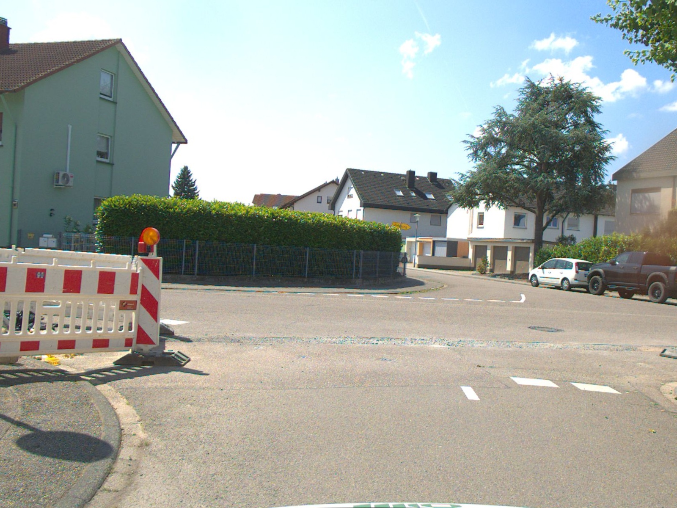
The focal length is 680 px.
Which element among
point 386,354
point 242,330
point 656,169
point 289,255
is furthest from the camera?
point 656,169

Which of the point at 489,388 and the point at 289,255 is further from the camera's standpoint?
the point at 289,255

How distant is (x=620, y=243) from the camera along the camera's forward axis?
35154mm

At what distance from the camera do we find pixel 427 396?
6.98 m

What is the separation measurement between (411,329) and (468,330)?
1.12 meters

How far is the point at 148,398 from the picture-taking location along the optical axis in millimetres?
6678

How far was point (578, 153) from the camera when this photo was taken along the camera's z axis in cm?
4409

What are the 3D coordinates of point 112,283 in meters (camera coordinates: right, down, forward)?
(-2.62, 0.33, 8.07)

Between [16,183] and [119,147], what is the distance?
6150 mm

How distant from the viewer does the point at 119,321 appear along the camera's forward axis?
34.8 feet

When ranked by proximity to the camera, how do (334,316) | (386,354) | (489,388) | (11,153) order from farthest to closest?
(11,153) > (334,316) > (386,354) > (489,388)

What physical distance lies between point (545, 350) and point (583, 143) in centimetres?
3585

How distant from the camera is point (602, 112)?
4364 cm

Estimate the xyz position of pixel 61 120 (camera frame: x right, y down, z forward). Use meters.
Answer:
(-11.52, -5.33, 29.07)

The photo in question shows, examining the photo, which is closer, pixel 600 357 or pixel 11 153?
pixel 600 357

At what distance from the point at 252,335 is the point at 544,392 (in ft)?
16.3

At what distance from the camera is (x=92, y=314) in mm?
10764

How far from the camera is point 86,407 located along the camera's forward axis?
616cm

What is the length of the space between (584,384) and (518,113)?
42307 mm

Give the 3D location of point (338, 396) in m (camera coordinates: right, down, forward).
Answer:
(0.00, 1.39, 6.99)

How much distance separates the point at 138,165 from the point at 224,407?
29.5 m

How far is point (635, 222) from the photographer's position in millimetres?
42059
